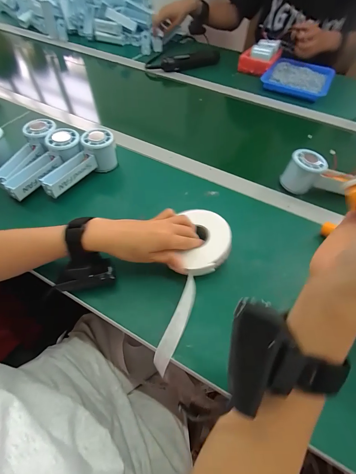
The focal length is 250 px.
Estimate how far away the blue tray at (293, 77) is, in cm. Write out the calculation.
Edges: (263, 74), (328, 91)
Real size ≈ 19.9 cm
Apparent size = √((328 − 263)² + (91 − 74)²) = 67 px
Distance = focal length × real size ÷ apparent size = 250 × 19.9 ÷ 67 = 74.3 cm
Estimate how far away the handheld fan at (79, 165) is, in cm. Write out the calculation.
Edges: (39, 180), (115, 143)
Real size ≈ 14.8 cm
Apparent size = √((115 − 39)² + (180 − 143)²) = 85 px
Distance = focal length × real size ÷ apparent size = 250 × 14.8 ÷ 85 = 43.5 cm
